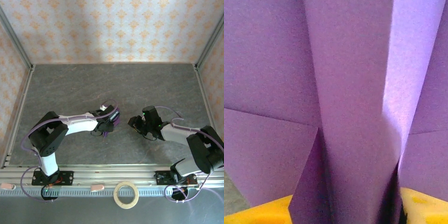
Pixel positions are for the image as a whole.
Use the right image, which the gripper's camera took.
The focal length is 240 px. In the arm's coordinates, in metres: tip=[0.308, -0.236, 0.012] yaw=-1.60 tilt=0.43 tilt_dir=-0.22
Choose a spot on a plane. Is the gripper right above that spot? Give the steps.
Plane: at (355, 89)
Spot straight below the gripper: (355, 200)
Error right in the picture ≈ 0.000 m
Error up in the picture ≈ 0.043 m
Picture right, in the arm's axes = (cos(yaw), sin(yaw)) = (cos(-1.60), sin(-1.60)) = (-0.029, -1.000)
Picture up, in the arm's axes = (-sin(yaw), cos(yaw)) = (1.000, -0.029)
Move = error right × picture right + error up × picture up = 0.000 × (-0.029, -1.000) + 0.043 × (1.000, -0.029) = (0.043, -0.001) m
Target = tip + move = (0.308, -0.236) + (0.043, -0.001) = (0.351, -0.237) m
Distance to move = √(0.043² + (-0.001)²) = 0.043 m
Lined up (within 0.02 m)? 0.043 ≥ 0.02, so no
